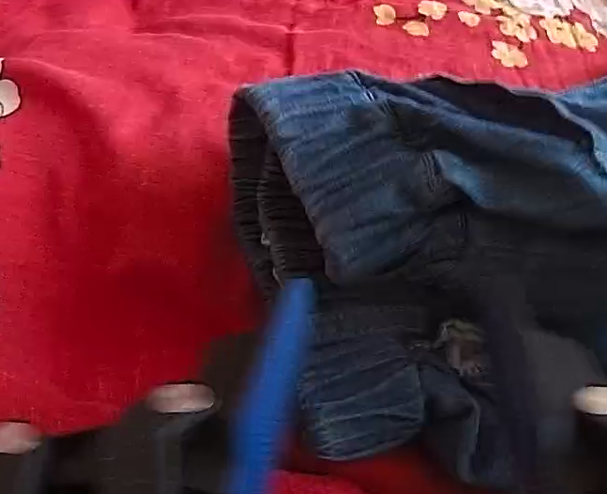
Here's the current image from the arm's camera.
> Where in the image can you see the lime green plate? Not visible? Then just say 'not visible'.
not visible
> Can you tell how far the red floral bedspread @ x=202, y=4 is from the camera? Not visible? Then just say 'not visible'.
12.0 in.
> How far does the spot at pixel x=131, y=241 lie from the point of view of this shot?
7.8 in.
